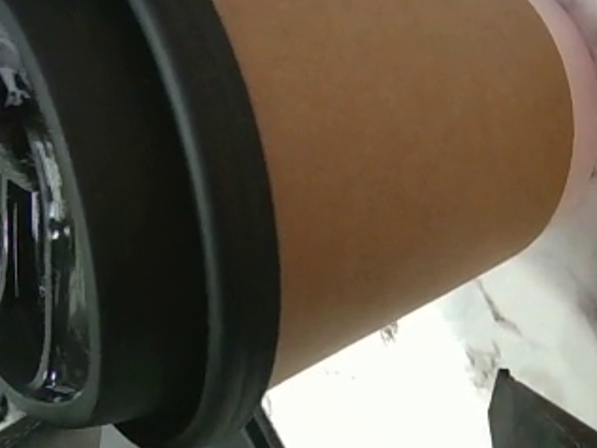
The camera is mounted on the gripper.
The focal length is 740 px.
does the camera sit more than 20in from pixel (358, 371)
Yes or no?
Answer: No.
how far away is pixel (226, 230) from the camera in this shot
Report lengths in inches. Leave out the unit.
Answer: 4
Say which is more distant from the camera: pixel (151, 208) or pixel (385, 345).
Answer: pixel (385, 345)
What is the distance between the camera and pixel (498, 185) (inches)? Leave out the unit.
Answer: 5
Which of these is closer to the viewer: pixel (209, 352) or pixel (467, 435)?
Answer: pixel (209, 352)
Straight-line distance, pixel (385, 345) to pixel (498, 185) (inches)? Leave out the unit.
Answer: 5
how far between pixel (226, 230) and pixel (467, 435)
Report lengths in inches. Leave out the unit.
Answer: 6
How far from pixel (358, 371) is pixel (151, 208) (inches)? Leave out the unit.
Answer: 7
